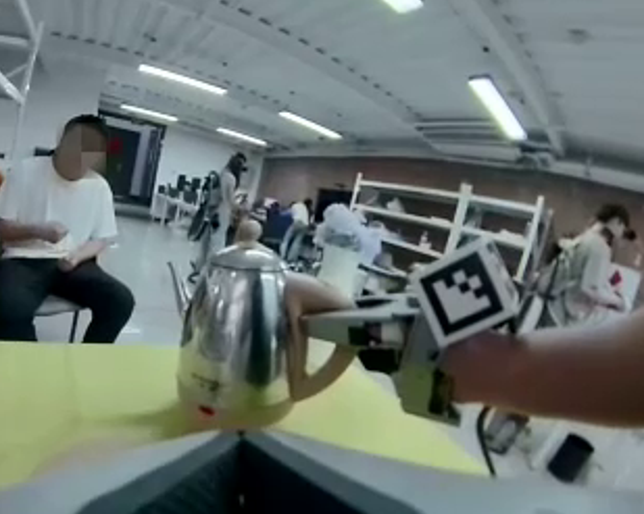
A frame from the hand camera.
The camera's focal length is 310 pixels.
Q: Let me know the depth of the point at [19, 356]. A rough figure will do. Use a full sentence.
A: By my estimate, the point at [19, 356] is 0.3 metres from the camera.
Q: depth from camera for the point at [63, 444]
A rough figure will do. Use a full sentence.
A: From the lens, the point at [63, 444] is about 0.2 metres away.
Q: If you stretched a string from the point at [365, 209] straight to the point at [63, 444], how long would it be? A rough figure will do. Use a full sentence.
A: The estimated distance from the point at [63, 444] to the point at [365, 209] is 5.4 metres.
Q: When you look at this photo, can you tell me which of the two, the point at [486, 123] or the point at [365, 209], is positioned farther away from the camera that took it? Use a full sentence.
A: Looking at the point at [486, 123] and the point at [365, 209], the one further back is the point at [365, 209].
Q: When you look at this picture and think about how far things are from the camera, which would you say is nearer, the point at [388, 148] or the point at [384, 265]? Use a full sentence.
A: Comparing the point at [388, 148] and the point at [384, 265], the smaller distance from the camera belongs to the point at [384, 265].
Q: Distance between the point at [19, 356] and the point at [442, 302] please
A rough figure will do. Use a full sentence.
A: As the crow flies, the point at [19, 356] to the point at [442, 302] is 0.5 metres.
